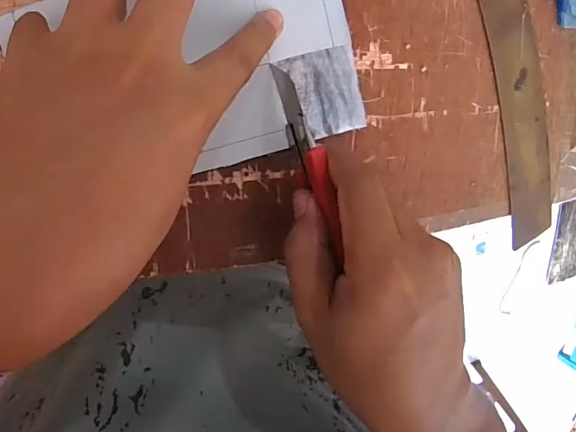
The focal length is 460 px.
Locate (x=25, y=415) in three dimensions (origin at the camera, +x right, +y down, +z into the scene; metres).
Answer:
(-0.153, 0.131, 0.230)

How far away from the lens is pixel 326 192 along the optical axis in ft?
0.72

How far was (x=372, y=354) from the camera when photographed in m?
0.19

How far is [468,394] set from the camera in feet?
0.75

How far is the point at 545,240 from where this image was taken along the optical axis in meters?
1.64

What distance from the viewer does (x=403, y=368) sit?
190 millimetres

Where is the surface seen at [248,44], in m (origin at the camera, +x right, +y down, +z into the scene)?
(-0.015, -0.073, 0.186)

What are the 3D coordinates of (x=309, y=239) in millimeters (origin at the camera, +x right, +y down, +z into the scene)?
(10, 11, 217)

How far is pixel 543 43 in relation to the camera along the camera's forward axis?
0.28 metres

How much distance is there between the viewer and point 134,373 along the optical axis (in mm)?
263

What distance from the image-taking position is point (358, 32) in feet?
0.77

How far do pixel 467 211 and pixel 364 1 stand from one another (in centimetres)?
16.0

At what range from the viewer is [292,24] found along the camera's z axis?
21.7 centimetres

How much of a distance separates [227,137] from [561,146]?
26.9cm
